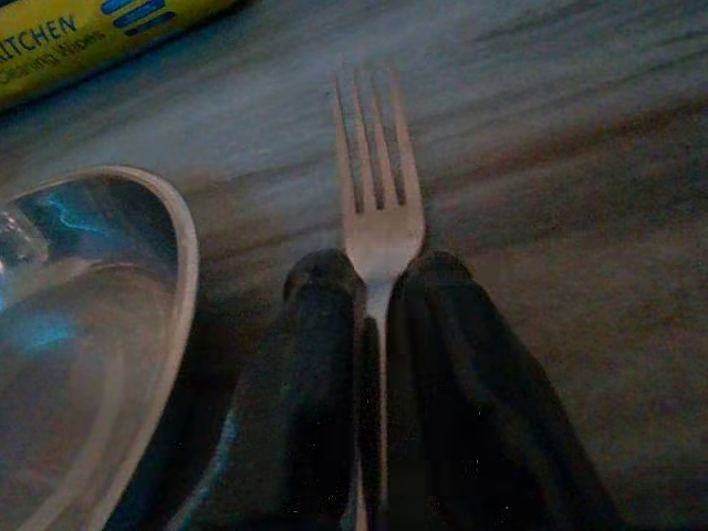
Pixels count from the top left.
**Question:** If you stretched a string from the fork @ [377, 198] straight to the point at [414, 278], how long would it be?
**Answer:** ~4.3 centimeters.

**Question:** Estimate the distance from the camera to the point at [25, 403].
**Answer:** ~13.1 centimeters.

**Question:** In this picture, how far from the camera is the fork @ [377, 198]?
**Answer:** ~13.1 centimeters.

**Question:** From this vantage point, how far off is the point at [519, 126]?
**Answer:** ~12.2 centimeters.

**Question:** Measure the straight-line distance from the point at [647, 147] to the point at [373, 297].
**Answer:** ~7.3 centimeters.

